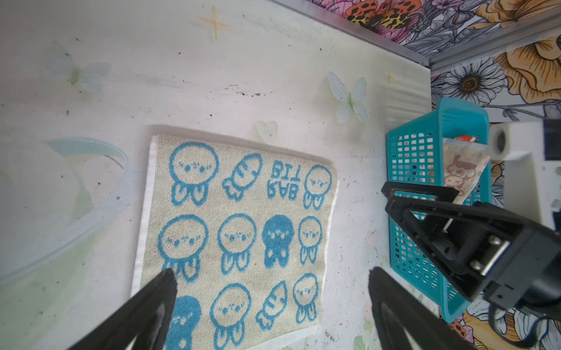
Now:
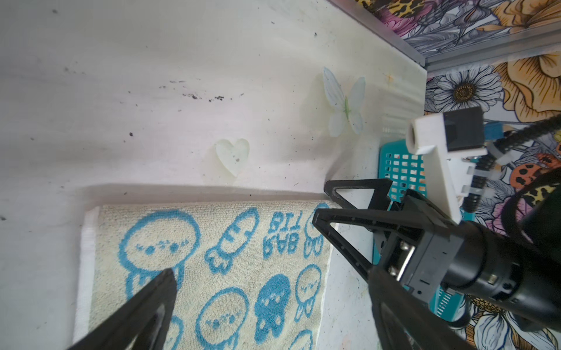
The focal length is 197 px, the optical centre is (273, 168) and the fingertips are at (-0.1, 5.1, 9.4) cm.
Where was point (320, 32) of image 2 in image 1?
[324, 47]
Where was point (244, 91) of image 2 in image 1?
[272, 89]
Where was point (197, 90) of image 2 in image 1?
[244, 90]
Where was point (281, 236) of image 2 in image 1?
[282, 183]
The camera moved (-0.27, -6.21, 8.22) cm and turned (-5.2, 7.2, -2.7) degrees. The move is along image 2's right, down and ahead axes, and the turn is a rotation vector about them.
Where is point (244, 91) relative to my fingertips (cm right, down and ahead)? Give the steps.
Match in image 1: (272, 89)
Lens distortion: small, but non-square pixels can throw off triangulation
Estimated depth: about 18.2 cm
Right of the camera: about -2.7 cm
Down from the camera: about -6.7 cm
From the fingertips = (right, down, depth) - fingertips = (-2.7, -6.7, 18.2) - (-0.1, 5.1, 9.4) = (-2.6, -11.8, 8.8) cm
Between the fingers? no
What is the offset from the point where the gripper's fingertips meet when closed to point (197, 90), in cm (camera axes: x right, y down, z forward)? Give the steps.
Match in image 1: (244, 90)
Lens distortion: small, but non-square pixels can throw off triangulation
Estimated depth: about 15.7 cm
Right of the camera: about -6.1 cm
Down from the camera: about -5.8 cm
From the fingertips = (right, down, depth) - fingertips = (-6.1, -5.8, 15.7) - (-0.1, 5.1, 9.4) = (-6.0, -10.9, 6.3) cm
Between the fingers? no
